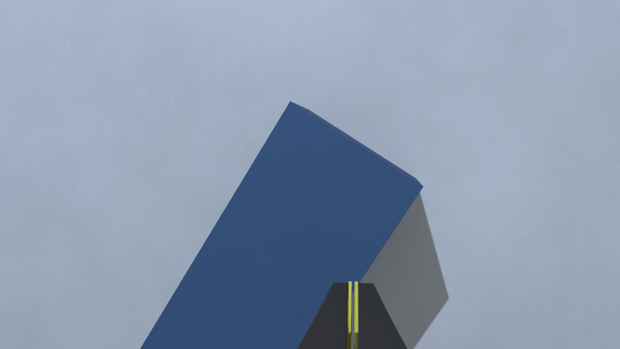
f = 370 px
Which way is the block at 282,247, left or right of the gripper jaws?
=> left
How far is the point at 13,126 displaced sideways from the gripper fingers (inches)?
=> left by 5.1 in
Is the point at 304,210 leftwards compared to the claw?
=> yes
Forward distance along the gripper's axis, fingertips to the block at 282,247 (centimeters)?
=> 1.6 cm
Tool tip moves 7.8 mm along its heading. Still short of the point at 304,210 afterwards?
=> yes
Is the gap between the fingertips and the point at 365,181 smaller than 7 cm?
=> yes
